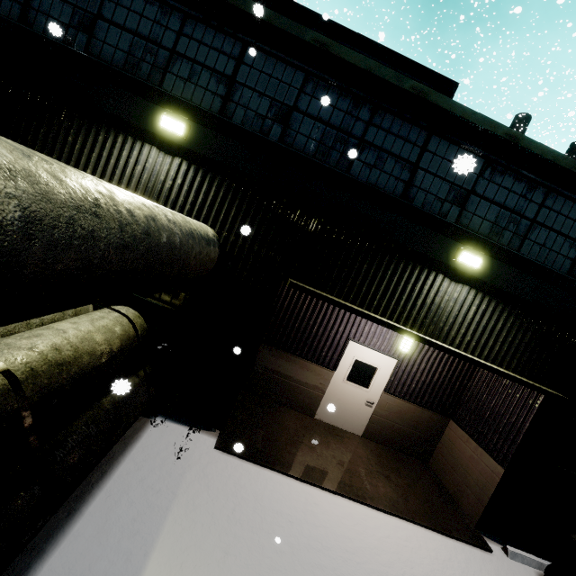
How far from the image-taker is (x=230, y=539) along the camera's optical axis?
4016 millimetres

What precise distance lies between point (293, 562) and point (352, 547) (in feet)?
3.98

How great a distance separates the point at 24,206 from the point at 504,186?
288 inches

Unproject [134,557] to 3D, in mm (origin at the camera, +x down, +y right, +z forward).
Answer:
(3144, -1790, 3359)

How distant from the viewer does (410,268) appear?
577 cm

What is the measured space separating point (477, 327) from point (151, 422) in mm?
6668

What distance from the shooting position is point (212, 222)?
5.57m

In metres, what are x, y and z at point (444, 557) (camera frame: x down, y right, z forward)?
(4.98, 2.88, 5.32)

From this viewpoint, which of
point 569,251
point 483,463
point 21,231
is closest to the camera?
point 21,231

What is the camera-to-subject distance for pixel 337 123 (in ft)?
18.3

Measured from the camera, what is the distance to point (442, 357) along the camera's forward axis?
8.09m

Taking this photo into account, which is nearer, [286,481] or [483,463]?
[286,481]

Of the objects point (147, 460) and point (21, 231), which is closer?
point (21, 231)

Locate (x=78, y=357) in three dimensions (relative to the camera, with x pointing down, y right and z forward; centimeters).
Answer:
(89, -268, 369)

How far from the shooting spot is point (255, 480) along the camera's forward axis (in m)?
5.22

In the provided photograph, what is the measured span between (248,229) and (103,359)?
9.23 ft

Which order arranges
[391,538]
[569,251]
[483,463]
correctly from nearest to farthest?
[391,538] < [569,251] < [483,463]

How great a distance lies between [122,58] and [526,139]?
7694mm

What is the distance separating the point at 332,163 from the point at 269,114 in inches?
59.6

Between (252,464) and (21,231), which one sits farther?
(252,464)

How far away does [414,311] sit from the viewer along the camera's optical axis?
5.87m

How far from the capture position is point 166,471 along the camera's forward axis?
15.2ft

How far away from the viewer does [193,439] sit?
18.2 ft
